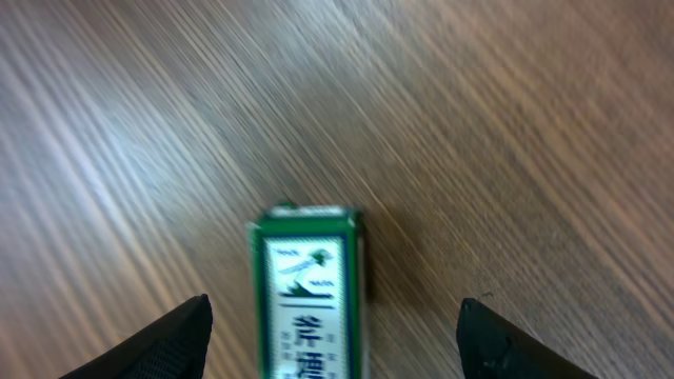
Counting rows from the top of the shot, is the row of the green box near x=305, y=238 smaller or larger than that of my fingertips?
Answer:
The row number is smaller for the green box near x=305, y=238.
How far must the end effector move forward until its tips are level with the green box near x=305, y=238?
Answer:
The green box near x=305, y=238: 0.4 inches.
